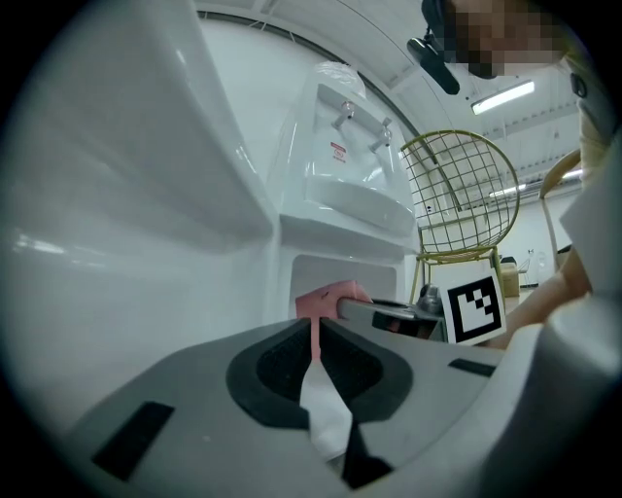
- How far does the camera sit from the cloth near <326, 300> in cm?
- Roughly 20.7 cm.
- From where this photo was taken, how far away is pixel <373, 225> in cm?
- Roughly 19.7 cm.
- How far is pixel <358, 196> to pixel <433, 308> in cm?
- Roughly 15.3 cm.
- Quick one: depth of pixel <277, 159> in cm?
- Roughly 15.7 cm.
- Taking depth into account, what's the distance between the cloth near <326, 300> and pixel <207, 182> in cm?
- Roughly 19.7 cm.
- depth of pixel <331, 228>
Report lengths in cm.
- Roughly 17.3 cm.
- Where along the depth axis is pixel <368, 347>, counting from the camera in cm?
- Roughly 6.3 cm.
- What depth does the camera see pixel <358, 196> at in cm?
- Roughly 16.8 cm.
